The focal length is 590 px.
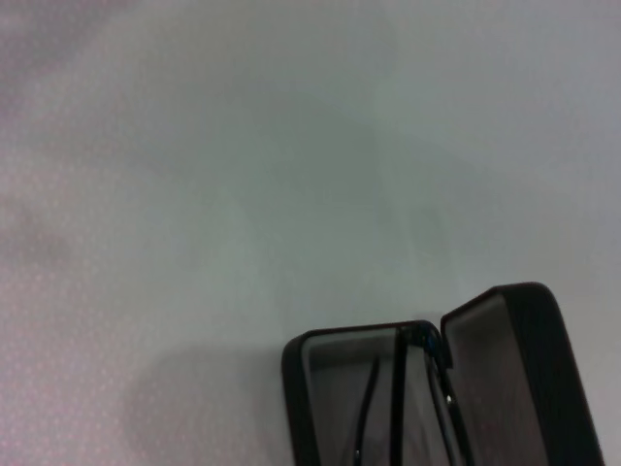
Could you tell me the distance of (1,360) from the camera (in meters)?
0.162

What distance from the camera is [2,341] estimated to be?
163mm
